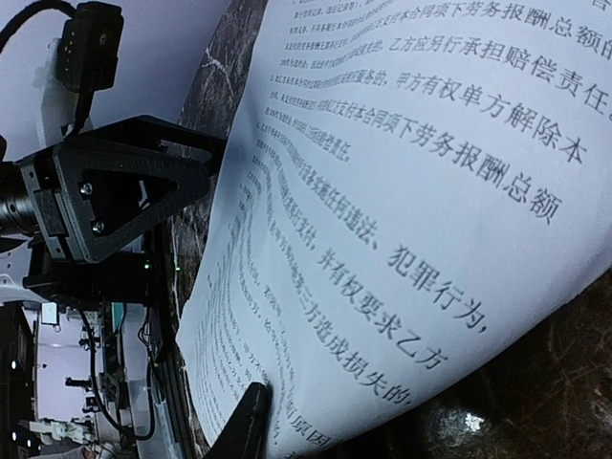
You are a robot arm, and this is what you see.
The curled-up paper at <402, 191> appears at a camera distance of 7.5cm.
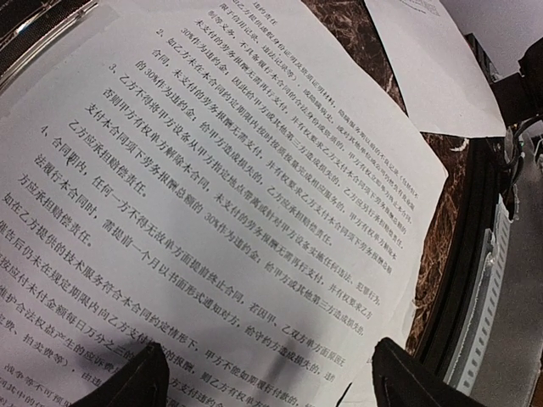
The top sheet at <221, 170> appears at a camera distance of 11.3cm.
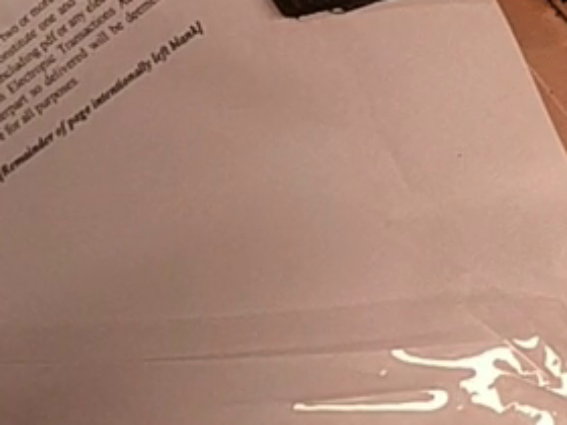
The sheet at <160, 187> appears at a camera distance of 18.8cm.
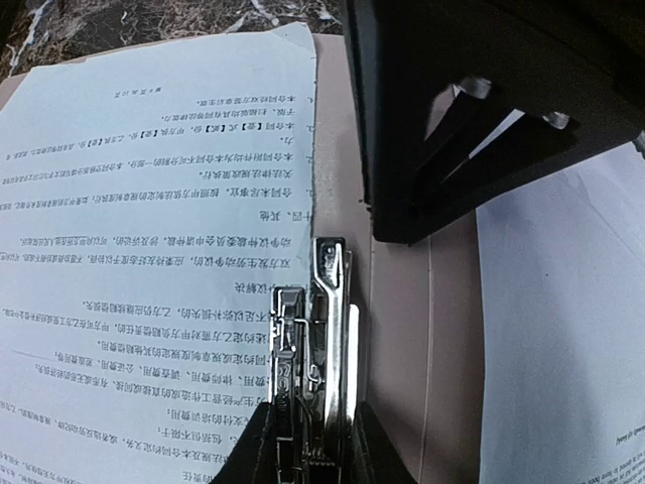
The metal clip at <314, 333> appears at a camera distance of 10.3cm.
